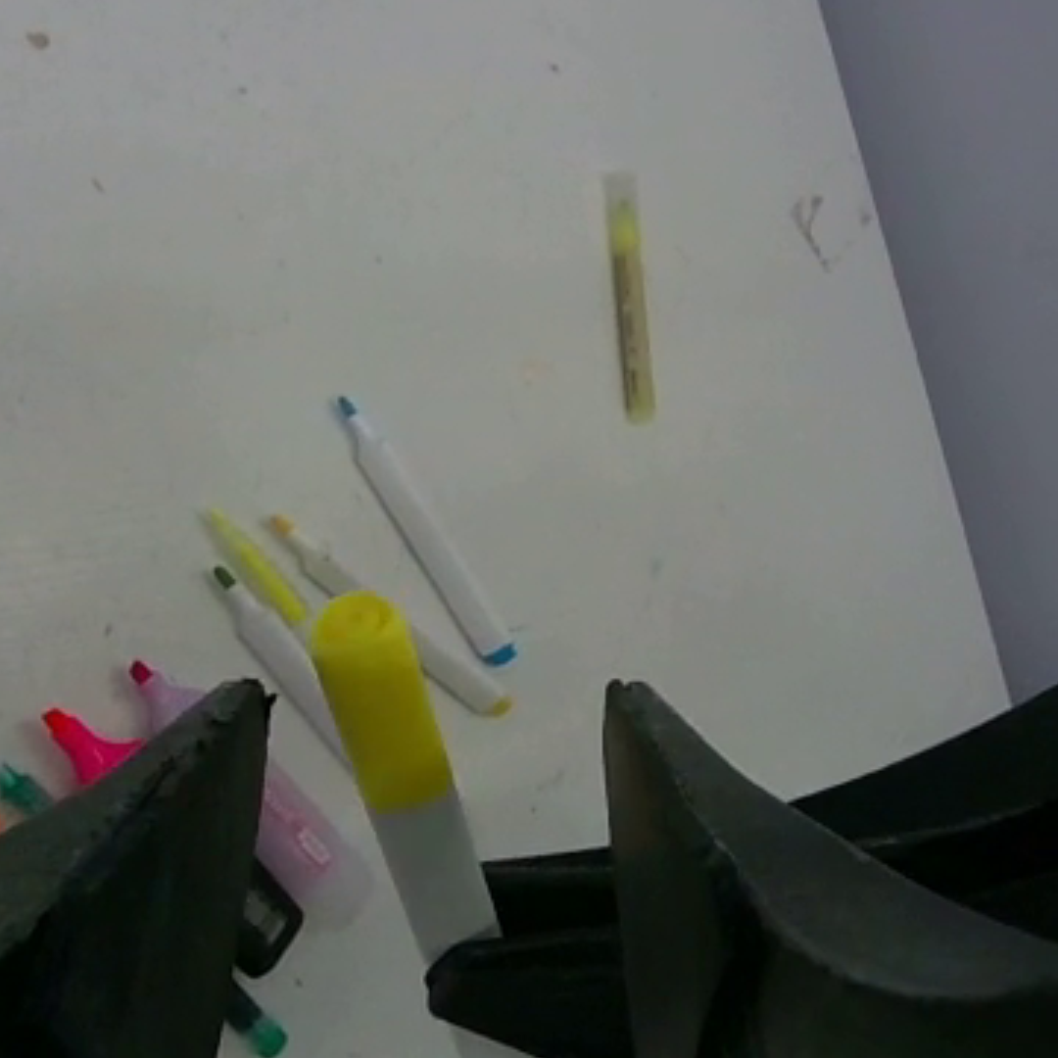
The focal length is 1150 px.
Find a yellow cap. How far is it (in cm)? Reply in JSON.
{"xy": [365, 662], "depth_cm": 14.2}
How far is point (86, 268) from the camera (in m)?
0.34
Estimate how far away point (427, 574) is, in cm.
41.0
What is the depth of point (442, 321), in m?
0.44
